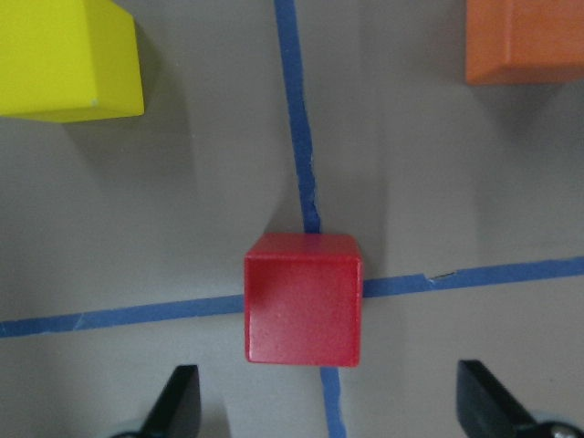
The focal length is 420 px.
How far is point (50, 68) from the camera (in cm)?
16.0
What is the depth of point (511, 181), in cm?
20.2
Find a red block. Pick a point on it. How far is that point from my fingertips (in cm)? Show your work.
Where the fingertips would meet: at (326, 374), depth ≈ 16.0 cm
Red block: at (303, 277), depth ≈ 16.7 cm
Ahead = object depth − fingertip depth = 16.7 − 16.0 = 0.7 cm
Right of the fingertips ≈ -0.8 cm
Down from the fingertips ≈ -3.6 cm
Total distance = √(ahead² + right² + down²) = √(0.7² + (-0.8)² + (-3.6)²) = 3.8 cm
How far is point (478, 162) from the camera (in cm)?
20.2
